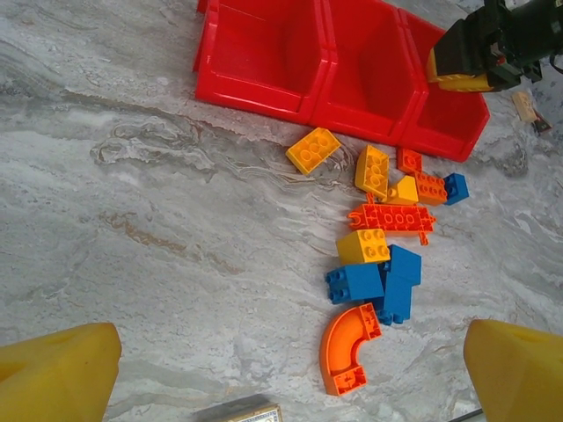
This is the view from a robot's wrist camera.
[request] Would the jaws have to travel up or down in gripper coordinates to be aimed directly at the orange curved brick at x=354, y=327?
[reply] down
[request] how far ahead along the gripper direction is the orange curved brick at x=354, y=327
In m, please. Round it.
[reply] 0.17
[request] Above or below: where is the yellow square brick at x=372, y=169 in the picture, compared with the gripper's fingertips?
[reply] above
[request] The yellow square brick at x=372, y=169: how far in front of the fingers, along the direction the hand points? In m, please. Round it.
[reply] 0.31
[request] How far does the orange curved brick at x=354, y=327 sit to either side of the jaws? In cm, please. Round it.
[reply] 6 right
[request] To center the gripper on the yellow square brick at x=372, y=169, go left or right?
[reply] right
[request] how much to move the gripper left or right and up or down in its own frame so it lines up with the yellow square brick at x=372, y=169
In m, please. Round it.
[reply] 0.10 right, 0.06 down
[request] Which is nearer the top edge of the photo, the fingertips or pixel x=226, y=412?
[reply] the fingertips
